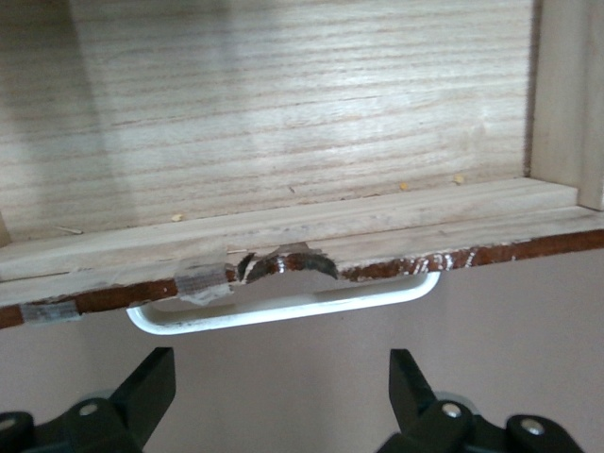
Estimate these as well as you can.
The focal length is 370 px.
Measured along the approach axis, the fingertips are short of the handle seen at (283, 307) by 1.3 inches.
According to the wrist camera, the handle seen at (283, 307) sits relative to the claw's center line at 0.7 inches up.
